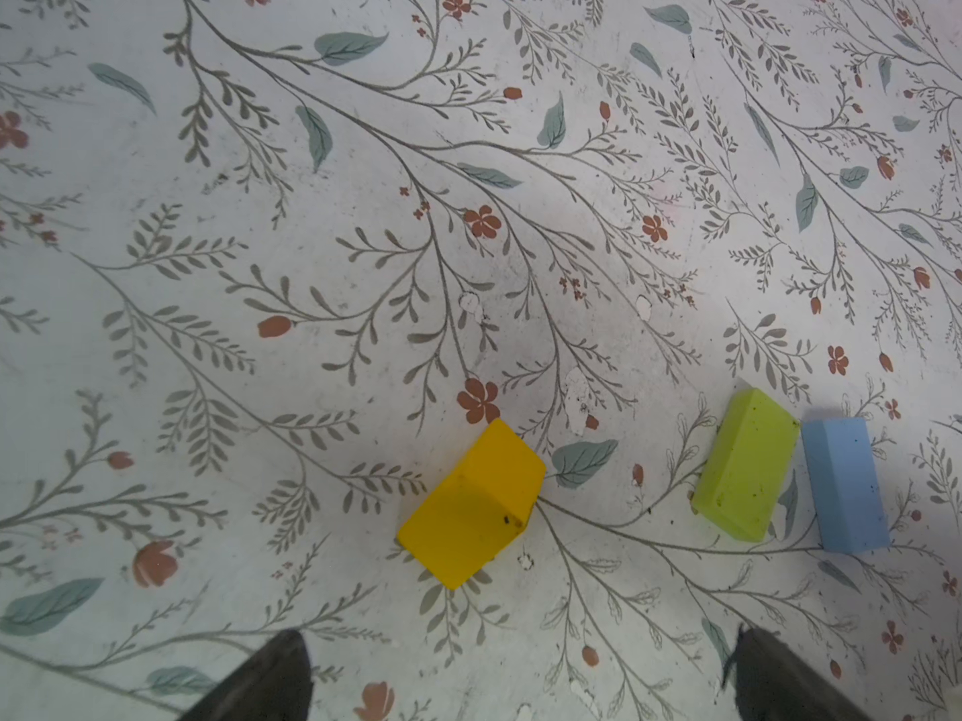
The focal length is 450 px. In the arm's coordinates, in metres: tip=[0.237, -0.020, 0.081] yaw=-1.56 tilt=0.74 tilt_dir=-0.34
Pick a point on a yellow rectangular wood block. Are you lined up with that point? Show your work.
Yellow rectangular wood block: at (470, 501)
Going straight down, the gripper lands at: (458, 593)
Offset right in the image ≈ -0.001 m
Offset up in the image ≈ 0.031 m
Image right, in the arm's axes = (cos(yaw), sin(yaw)) = (cos(-1.56), sin(-1.56)) = (0.011, -1.000)
Image up, in the arm's axes = (-sin(yaw), cos(yaw)) = (1.000, 0.011)
Move = offset right × image right + offset up × image up = -0.001 × (0.011, -1.000) + 0.031 × (1.000, 0.011) = (0.031, 0.001) m
Goal = tip + move = (0.237, -0.020) + (0.031, 0.001) = (0.268, -0.019) m
Length of the move = √(0.031² + 0.001²) = 0.031 m
Lined up (within 0.02 m)? 0.031 ≥ 0.02, so no
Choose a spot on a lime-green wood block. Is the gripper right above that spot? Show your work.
Lime-green wood block: at (746, 465)
Going straight down, the gripper lands at: (458, 593)
Offset right in the image ≈ 0.127 m
Offset up in the image ≈ 0.046 m
Image right, in the arm's axes = (cos(yaw), sin(yaw)) = (cos(-1.56), sin(-1.56)) = (0.011, -1.000)
Image up, in the arm's axes = (-sin(yaw), cos(yaw)) = (1.000, 0.011)
Move = offset right × image right + offset up × image up = 0.127 × (0.011, -1.000) + 0.046 × (1.000, 0.011) = (0.047, -0.126) m
Goal = tip + move = (0.237, -0.020) + (0.047, -0.126) = (0.284, -0.146) m
Length of the move = √(0.047² + (-0.126)²) = 0.134 m
Lined up (within 0.02 m)? 0.134 ≥ 0.02, so no
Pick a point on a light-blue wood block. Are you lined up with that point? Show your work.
Light-blue wood block: at (844, 485)
Going straight down, the gripper lands at: (458, 593)
Offset right in the image ≈ 0.185 m
Offset up in the image ≈ 0.038 m
Image right, in the arm's axes = (cos(yaw), sin(yaw)) = (cos(-1.56), sin(-1.56)) = (0.011, -1.000)
Image up, in the arm's axes = (-sin(yaw), cos(yaw)) = (1.000, 0.011)
Move = offset right × image right + offset up × image up = 0.185 × (0.011, -1.000) + 0.038 × (1.000, 0.011) = (0.040, -0.185) m
Goal = tip + move = (0.237, -0.020) + (0.040, -0.185) = (0.277, -0.205) m
Length of the move = √(0.040² + (-0.185)²) = 0.189 m
Lined up (within 0.02 m)? 0.189 ≥ 0.02, so no
